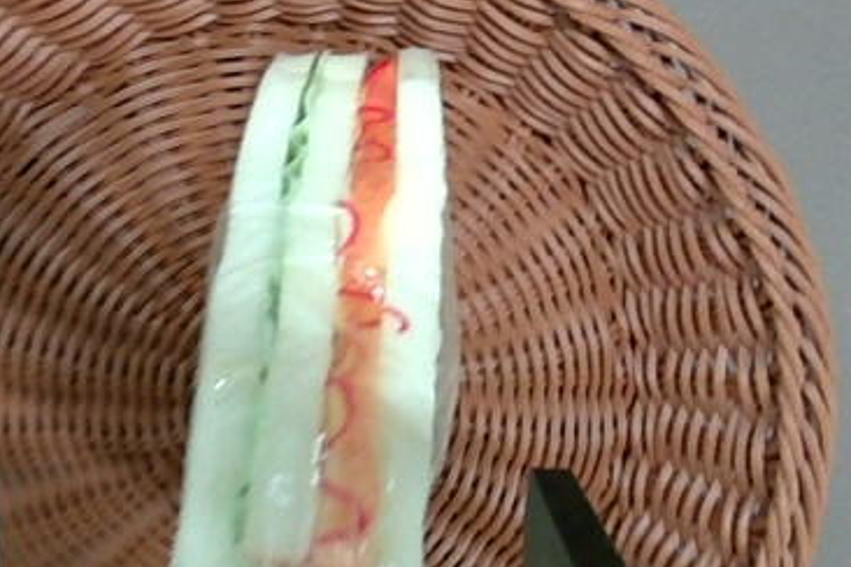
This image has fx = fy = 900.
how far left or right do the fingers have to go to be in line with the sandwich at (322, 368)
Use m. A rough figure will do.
0.01 metres to the right
